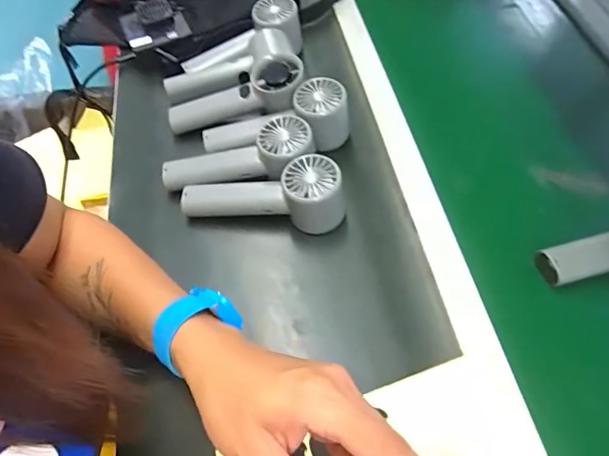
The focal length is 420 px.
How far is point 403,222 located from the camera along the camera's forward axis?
41.8 centimetres

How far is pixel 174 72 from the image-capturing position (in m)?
0.513

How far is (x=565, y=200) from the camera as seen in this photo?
436mm

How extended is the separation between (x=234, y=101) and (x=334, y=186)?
17.4 cm

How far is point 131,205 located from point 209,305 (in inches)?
9.92

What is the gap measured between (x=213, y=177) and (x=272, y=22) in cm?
21.7

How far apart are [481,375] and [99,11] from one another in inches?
25.00

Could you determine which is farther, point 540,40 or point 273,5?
point 540,40

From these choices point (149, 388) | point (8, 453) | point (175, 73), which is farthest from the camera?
point (175, 73)

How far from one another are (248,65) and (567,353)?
44.6 centimetres

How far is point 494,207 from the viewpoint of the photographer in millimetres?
443

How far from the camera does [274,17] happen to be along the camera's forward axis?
1.669 feet

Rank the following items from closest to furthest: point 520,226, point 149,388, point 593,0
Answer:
point 149,388, point 520,226, point 593,0

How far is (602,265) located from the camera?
0.388m

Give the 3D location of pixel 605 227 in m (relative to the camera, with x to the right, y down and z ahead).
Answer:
(0.290, -0.001, 0.420)

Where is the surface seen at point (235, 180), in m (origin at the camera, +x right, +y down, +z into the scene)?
(-0.072, -0.048, 0.428)

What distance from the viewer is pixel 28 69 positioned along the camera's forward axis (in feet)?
2.819

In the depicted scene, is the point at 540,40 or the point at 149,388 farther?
the point at 540,40

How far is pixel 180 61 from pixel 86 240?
0.296 metres

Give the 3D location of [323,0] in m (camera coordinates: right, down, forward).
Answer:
(0.025, -0.326, 0.603)

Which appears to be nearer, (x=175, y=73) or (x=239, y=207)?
(x=239, y=207)

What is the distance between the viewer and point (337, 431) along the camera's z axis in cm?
18.9

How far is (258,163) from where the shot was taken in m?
0.425
